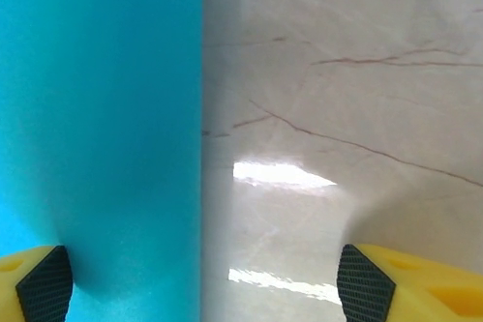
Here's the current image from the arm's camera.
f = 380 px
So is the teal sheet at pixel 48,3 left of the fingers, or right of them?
left

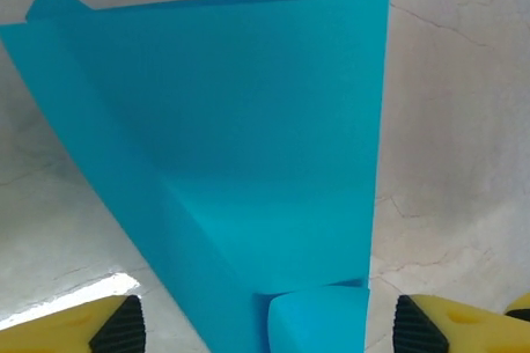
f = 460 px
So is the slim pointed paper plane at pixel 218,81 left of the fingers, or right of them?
left

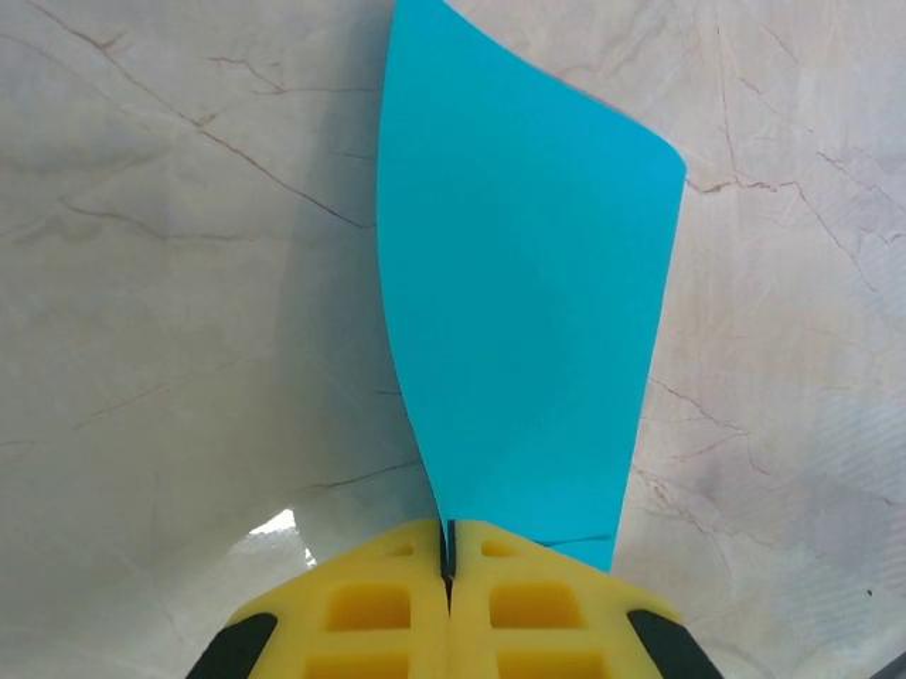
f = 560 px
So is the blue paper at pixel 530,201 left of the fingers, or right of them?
right

